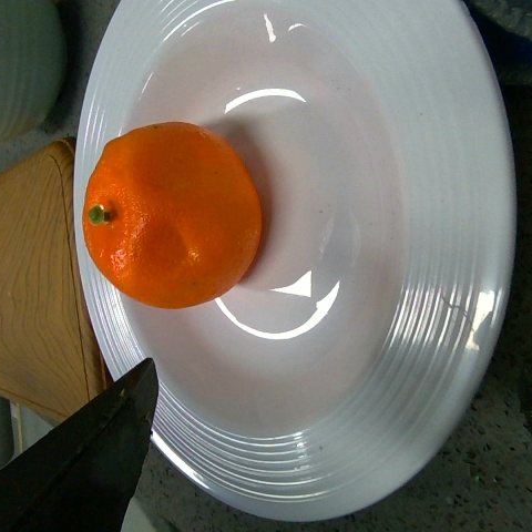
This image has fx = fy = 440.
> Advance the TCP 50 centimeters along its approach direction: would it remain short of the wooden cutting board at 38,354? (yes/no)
no
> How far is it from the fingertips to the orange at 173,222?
8.3 centimeters
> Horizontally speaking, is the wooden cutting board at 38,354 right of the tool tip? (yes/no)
no
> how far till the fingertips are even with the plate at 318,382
4.4 centimeters
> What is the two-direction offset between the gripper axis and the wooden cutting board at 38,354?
left 22.0 centimeters, down 17.1 centimeters
